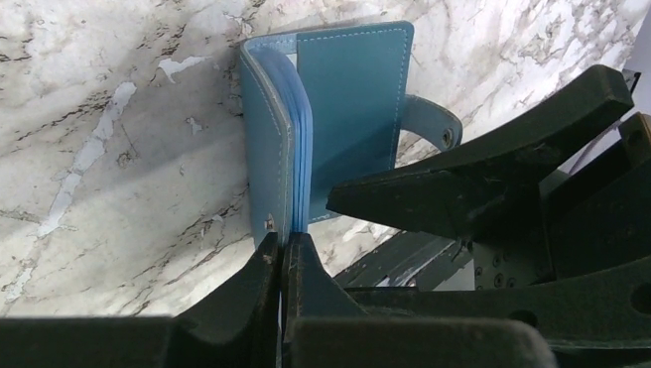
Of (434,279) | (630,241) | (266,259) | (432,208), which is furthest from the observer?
(434,279)

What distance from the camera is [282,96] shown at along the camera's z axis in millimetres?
132

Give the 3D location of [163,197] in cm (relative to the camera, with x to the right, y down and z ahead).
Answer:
(-6.8, 0.6, 17.7)

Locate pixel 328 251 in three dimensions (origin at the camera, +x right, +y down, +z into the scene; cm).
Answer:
(0.2, 4.5, 28.6)

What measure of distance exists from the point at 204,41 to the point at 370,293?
11.2cm

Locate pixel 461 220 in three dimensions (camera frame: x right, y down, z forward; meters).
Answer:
(0.064, 0.017, 0.205)

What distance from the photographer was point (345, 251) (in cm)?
30.2

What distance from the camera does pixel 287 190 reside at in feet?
0.431

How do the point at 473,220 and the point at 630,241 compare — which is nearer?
the point at 630,241

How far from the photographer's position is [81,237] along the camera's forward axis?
0.521 feet

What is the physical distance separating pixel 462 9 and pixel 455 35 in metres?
0.015

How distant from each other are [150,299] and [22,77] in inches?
4.44

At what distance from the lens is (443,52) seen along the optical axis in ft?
0.897

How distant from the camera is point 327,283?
0.316 feet

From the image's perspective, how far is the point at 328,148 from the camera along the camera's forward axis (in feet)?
0.704

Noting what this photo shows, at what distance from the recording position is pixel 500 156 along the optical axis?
0.171m

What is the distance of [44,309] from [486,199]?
0.187 meters

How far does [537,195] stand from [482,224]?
0.097ft

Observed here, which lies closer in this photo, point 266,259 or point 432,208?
point 266,259

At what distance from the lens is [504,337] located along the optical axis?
33 mm

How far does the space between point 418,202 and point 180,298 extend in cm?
12.5

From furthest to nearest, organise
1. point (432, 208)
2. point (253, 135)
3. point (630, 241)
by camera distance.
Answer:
point (432, 208) > point (253, 135) > point (630, 241)

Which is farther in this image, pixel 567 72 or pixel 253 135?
pixel 567 72
